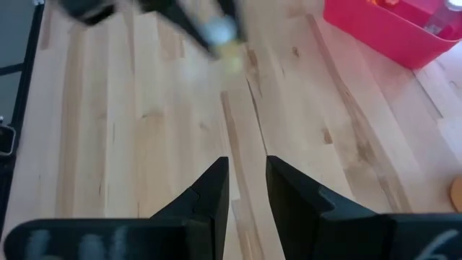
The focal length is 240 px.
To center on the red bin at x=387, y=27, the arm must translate right.
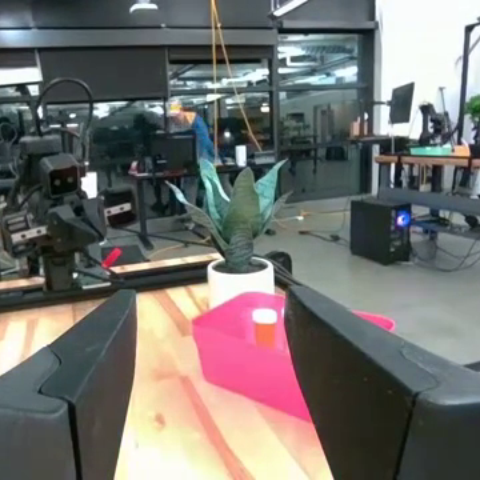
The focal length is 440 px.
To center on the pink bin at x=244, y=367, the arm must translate right.
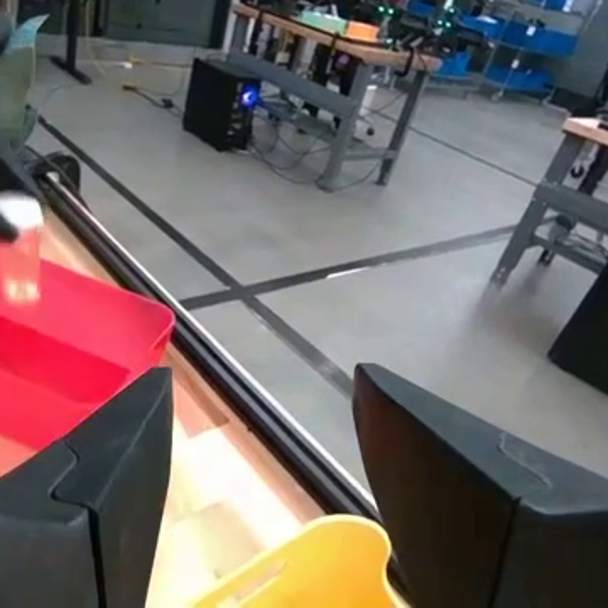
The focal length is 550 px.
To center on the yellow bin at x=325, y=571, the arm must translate right.
